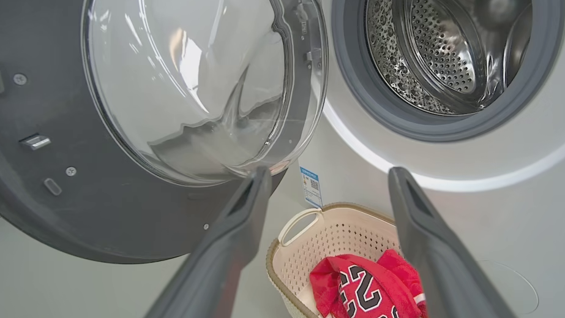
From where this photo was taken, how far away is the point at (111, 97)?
9.5 inches.

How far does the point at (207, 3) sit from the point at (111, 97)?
4.2 inches.

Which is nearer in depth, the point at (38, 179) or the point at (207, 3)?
The point at (38, 179).

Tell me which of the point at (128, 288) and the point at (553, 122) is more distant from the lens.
The point at (128, 288).

